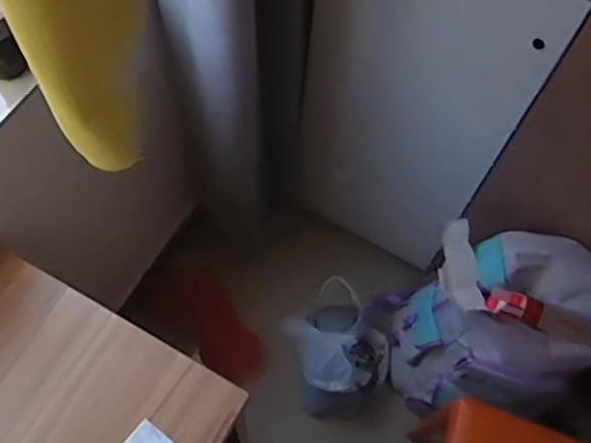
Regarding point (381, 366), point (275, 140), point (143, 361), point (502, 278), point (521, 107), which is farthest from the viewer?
point (381, 366)

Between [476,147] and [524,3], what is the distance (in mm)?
314

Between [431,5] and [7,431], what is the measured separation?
0.91 m

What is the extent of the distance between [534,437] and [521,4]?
0.79 meters

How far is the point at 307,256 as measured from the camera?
5.484 ft

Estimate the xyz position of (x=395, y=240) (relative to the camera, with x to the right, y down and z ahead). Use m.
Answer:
(0.253, 0.047, 1.600)

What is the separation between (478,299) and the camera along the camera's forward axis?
127.6cm

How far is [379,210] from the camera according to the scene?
1519 mm

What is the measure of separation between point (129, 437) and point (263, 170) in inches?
32.92

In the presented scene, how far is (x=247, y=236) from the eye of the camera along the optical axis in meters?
1.63

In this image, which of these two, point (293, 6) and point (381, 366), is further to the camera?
point (381, 366)

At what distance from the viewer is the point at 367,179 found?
145.7cm

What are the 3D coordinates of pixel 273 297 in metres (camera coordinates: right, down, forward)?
(-0.059, 0.203, 1.685)

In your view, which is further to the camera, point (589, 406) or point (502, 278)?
point (589, 406)

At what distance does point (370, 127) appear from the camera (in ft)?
4.37

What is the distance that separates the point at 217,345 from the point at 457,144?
0.85 metres

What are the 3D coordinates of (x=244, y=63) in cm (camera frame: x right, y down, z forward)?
(-8.7, -26.8, 106.7)

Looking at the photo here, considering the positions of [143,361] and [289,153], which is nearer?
[143,361]

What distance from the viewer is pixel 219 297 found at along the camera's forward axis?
1.65 meters

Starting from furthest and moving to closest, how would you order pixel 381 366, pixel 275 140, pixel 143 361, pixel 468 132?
pixel 381 366 → pixel 275 140 → pixel 468 132 → pixel 143 361

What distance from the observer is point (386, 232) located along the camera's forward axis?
1590 millimetres

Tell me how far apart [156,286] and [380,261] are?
0.59 metres

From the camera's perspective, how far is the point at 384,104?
4.145 ft
